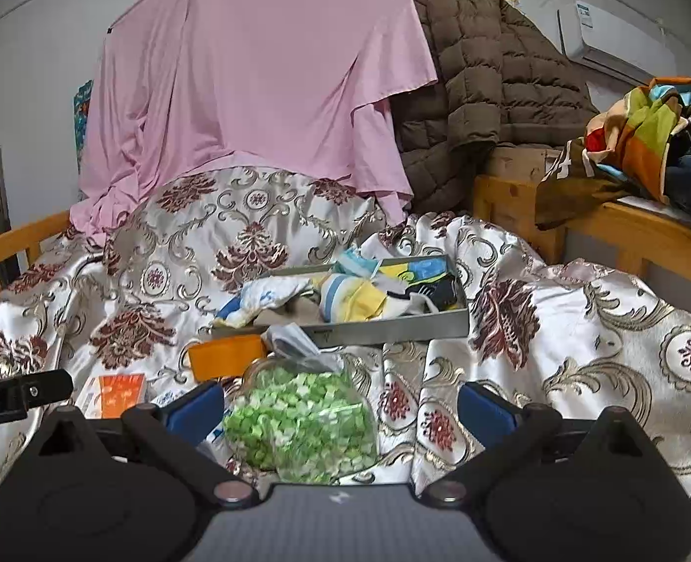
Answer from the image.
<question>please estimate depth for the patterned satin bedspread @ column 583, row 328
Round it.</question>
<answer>30 cm</answer>
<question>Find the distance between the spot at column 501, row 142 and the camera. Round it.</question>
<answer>75 cm</answer>
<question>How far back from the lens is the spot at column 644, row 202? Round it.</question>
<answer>36 cm</answer>
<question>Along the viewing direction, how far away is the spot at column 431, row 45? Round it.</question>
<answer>77 cm</answer>
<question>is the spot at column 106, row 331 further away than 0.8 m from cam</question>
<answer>no</answer>
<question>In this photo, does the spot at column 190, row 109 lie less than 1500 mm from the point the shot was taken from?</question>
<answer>yes</answer>
